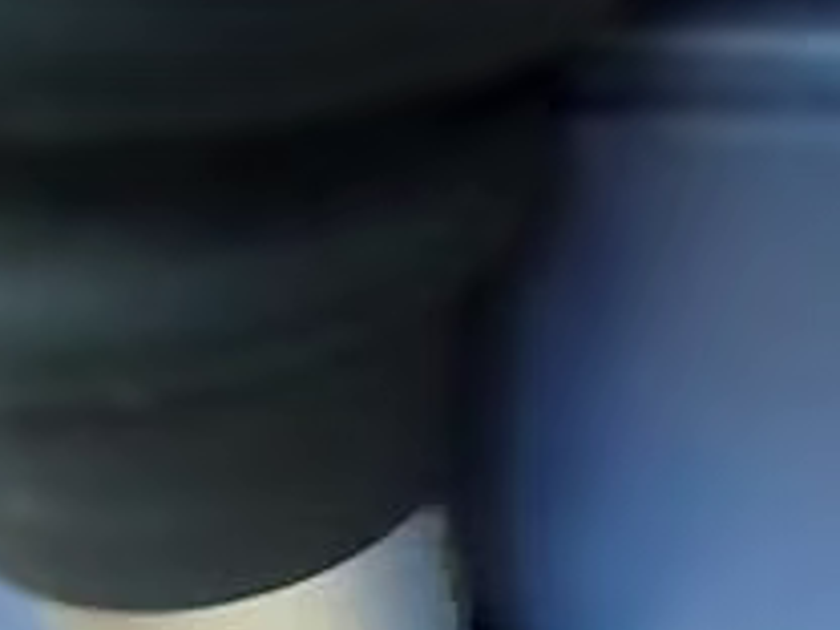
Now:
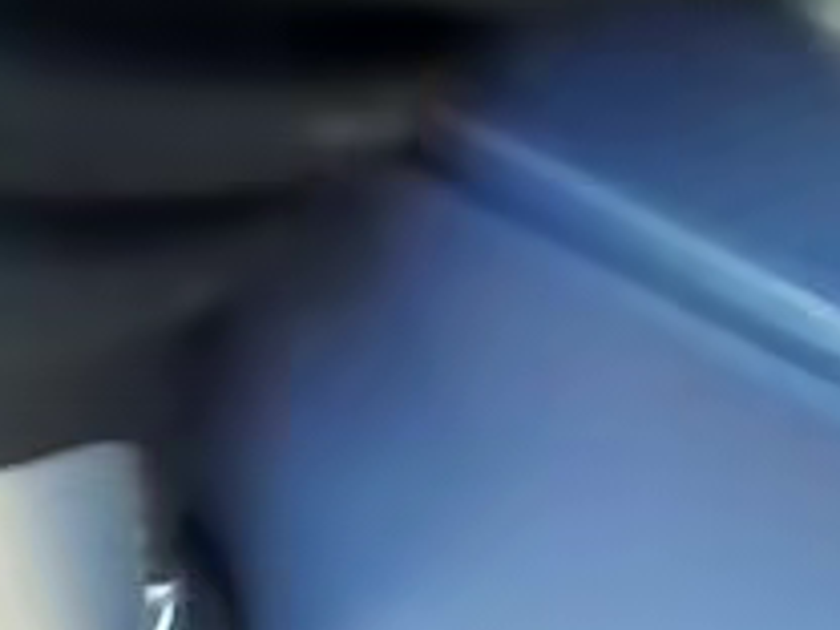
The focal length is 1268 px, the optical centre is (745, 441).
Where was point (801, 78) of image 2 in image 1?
moved
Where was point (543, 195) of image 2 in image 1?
moved
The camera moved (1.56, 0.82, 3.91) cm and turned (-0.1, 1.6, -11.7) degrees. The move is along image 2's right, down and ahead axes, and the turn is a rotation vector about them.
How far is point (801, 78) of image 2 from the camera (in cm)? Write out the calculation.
Same point in image 1: it moved, so can't triangulate
Estimated depth ≈ 8.1 cm
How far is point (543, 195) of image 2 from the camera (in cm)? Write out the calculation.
Same point in image 1: it moved, so can't triangulate
Estimated depth ≈ 7.3 cm
